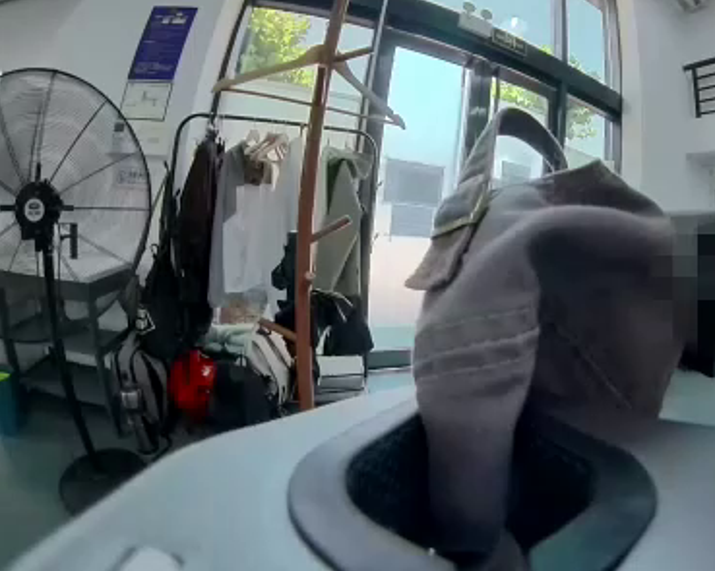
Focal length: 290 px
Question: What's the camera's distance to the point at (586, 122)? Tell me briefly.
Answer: Looks like 1.83m.

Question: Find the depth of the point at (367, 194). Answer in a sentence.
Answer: It's 1.50m away.

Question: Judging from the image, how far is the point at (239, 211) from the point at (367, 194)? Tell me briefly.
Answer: Estimated: 0.62m.

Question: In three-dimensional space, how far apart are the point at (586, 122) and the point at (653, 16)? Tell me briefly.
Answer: Around 1.98m.

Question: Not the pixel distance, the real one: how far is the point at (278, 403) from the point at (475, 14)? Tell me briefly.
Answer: Estimated: 2.75m.

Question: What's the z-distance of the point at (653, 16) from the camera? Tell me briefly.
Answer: 1.27m or so.

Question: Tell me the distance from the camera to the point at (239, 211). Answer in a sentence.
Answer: I'd say 1.34m.

